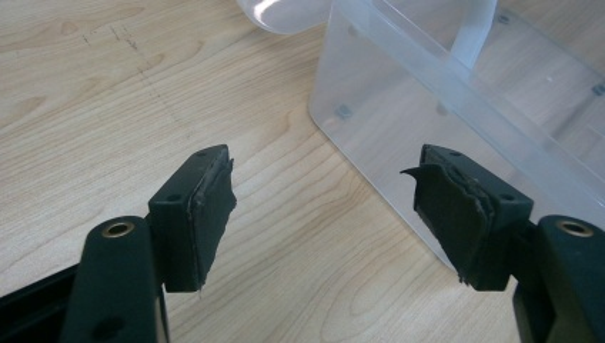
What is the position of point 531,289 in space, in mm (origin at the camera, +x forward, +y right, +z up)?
(68, 50, -26)

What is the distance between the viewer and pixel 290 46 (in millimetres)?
265

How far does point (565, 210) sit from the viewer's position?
112 mm

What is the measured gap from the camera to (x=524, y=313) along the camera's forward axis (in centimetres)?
6.6

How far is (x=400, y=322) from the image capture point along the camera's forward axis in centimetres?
17.1

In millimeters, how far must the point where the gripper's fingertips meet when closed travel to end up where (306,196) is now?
86

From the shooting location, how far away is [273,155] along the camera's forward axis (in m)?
0.210

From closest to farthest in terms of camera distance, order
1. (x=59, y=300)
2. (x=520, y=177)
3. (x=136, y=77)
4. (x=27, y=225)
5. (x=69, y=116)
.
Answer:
(x=59, y=300)
(x=520, y=177)
(x=27, y=225)
(x=69, y=116)
(x=136, y=77)

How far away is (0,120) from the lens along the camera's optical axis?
0.623 ft

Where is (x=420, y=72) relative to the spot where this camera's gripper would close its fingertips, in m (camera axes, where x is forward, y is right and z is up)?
(0.018, 0.040, 0.050)

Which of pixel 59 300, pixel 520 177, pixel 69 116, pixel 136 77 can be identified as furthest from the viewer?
pixel 136 77

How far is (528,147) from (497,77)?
0.726 feet

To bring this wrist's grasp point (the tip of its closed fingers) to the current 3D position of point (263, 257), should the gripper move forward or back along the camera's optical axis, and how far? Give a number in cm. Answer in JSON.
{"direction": "forward", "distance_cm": 6.3}

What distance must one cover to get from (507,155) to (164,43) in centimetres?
24.4

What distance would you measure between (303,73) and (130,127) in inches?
5.26

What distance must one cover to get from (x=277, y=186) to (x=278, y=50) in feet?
0.415

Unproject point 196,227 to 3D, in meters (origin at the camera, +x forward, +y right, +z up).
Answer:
(0.075, -0.026, -0.014)

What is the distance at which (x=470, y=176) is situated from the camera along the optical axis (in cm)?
8.3

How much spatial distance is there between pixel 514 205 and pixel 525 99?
27.4 centimetres

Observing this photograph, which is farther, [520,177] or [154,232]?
[520,177]

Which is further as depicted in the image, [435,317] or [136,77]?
[136,77]

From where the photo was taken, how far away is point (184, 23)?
0.843ft

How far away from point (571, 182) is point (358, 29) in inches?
4.12

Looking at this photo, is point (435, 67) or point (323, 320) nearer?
point (435, 67)

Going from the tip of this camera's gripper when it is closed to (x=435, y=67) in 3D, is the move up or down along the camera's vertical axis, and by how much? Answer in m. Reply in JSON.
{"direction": "up", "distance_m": 0.050}

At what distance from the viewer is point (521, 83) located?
0.962ft

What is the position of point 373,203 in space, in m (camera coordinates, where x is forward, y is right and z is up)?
(0.204, 0.046, -0.021)
